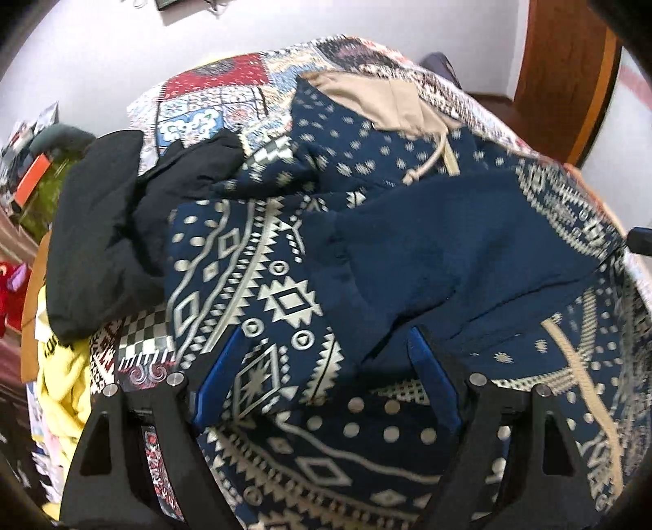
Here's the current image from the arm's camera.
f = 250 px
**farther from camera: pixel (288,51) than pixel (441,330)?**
Yes

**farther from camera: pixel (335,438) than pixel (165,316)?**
No

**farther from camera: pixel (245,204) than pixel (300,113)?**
No

